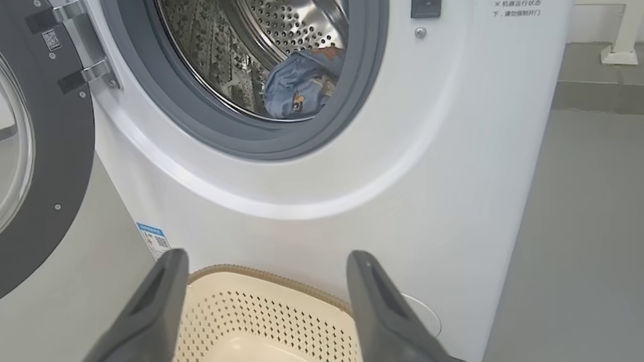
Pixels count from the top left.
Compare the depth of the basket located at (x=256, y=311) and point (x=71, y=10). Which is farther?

The basket located at (x=256, y=311).

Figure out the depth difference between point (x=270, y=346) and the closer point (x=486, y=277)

0.156 m.

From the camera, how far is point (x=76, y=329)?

0.623 m.

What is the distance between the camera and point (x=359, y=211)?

0.447 m.

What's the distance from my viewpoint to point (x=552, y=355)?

0.544 m.

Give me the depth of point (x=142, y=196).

0.606 m.

